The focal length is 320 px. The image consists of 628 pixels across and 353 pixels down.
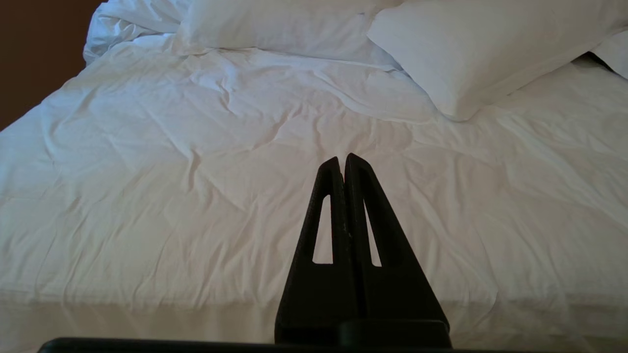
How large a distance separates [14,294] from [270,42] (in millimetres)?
880

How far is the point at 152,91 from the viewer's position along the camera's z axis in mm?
876

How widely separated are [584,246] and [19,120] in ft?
3.942

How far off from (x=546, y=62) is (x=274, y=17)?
0.778 metres

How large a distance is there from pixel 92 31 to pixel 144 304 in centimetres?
120.9

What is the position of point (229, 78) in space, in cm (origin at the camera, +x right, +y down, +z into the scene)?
(-25.1, -29.4, 92.4)

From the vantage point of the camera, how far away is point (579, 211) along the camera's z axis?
1.727 feet

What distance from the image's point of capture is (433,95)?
759 millimetres

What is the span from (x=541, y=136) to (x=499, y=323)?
1.456 ft

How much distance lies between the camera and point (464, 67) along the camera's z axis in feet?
2.393

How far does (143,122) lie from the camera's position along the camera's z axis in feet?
2.495

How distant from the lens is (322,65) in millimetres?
963

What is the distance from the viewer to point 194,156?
0.662m

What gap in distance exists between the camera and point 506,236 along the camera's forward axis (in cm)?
49.7

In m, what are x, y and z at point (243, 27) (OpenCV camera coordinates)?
(-0.232, -0.489, 1.017)

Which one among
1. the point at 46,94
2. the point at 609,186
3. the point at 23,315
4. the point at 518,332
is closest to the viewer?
the point at 518,332

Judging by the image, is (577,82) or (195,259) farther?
(577,82)

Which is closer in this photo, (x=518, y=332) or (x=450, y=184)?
(x=518, y=332)

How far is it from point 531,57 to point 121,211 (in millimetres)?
983

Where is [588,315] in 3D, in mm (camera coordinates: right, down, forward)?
(376, 188, 435)

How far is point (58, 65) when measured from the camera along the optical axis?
1.871 m

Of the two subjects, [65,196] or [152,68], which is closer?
[65,196]

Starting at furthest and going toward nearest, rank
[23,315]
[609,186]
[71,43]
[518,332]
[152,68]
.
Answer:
[71,43] > [152,68] > [609,186] > [23,315] > [518,332]
